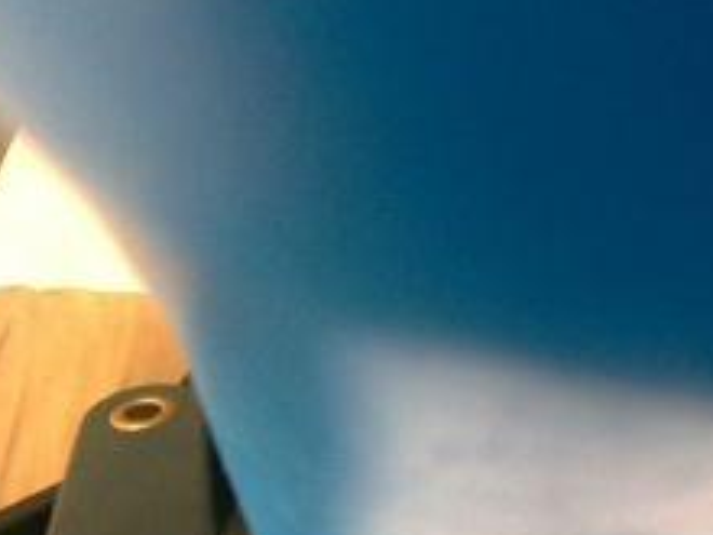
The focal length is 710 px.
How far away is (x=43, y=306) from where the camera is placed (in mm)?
381

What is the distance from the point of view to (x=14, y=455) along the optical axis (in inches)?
13.16

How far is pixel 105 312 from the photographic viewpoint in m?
0.38

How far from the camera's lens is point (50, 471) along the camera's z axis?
1.106 ft

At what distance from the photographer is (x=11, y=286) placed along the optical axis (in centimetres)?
40.0

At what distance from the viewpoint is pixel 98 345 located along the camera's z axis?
36.5cm

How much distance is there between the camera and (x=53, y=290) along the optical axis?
15.79 inches
